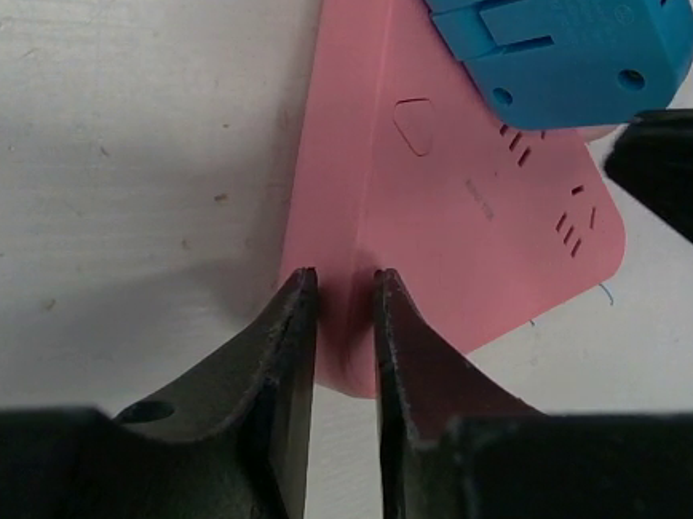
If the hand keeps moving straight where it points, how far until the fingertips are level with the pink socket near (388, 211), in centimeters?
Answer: approximately 1.4 cm
